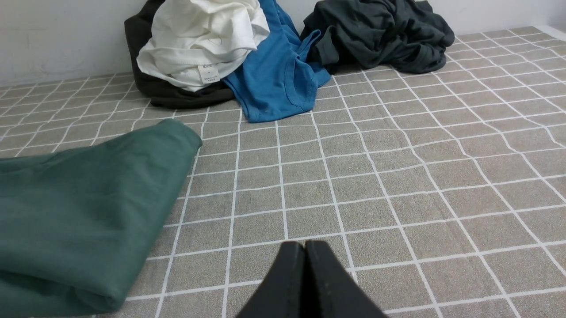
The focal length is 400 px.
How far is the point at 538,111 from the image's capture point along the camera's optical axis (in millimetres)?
470

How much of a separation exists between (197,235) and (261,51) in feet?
1.087

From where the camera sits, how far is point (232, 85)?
0.581 metres

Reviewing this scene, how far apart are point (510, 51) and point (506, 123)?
0.795 ft

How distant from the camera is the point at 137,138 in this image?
408 mm

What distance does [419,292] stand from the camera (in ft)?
0.933

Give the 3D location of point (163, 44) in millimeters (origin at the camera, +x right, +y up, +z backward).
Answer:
(-187, 179, -589)

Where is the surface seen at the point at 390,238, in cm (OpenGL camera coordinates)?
(8.2, -5.9, -33.1)

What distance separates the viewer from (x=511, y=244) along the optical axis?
0.311 m

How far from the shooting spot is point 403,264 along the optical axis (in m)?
0.307

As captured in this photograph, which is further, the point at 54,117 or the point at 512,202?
the point at 54,117

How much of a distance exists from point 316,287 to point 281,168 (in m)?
0.350

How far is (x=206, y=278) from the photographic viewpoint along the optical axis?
0.321m

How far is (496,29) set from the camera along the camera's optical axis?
0.735 m

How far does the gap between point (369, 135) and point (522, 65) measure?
0.942 ft

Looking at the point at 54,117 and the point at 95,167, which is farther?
the point at 54,117

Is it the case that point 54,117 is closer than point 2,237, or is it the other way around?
point 2,237

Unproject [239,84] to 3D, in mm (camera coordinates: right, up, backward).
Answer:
(-75, 119, -580)

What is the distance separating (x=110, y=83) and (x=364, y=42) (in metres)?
0.446

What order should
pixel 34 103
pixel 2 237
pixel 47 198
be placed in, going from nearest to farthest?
pixel 2 237
pixel 47 198
pixel 34 103

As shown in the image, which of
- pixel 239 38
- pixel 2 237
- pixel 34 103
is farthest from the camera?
pixel 34 103

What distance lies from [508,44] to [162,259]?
2.077ft

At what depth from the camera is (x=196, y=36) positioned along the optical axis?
0.581 meters
